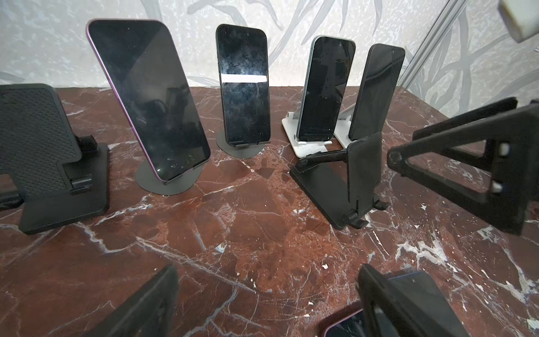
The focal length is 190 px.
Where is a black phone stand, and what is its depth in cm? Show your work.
Position in the image: (55, 164)
Edges: (54, 91), (54, 227)
Size in the image = 227 - 91 = 136 px
True size ≈ 12.9 cm
Depth = focal length * true size / size in the image = 190 * 12.9 / 136 = 18.0 cm
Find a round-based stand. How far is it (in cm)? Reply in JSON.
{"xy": [180, 184], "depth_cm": 25.9}
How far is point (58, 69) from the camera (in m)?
0.361
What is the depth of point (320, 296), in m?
0.202
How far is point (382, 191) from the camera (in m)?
0.322
